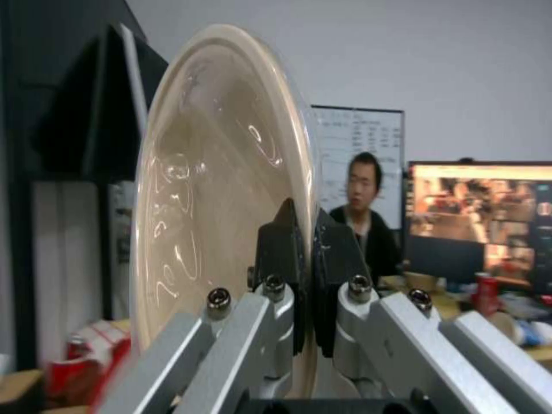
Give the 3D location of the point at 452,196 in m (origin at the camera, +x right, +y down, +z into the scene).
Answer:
(0.701, -0.031, 1.094)

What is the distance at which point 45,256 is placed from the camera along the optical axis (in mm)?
829

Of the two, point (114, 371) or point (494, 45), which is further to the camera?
point (494, 45)

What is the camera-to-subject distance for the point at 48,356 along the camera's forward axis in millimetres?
858

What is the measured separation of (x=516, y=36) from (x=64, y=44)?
3.63 metres

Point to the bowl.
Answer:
(219,190)

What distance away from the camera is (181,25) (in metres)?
2.31

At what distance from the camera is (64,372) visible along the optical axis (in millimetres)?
894

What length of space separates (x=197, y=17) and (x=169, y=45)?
0.29 m

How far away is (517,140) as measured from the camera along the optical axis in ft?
9.11

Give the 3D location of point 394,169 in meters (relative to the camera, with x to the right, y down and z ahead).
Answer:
(1.108, -0.263, 2.587)

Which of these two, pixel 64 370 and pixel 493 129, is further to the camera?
pixel 493 129

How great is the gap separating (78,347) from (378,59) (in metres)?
2.65

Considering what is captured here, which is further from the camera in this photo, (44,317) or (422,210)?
(422,210)

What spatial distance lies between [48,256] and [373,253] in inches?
60.78

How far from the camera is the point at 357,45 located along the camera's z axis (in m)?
2.50

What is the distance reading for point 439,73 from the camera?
2618 mm

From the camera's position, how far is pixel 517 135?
2.77 metres
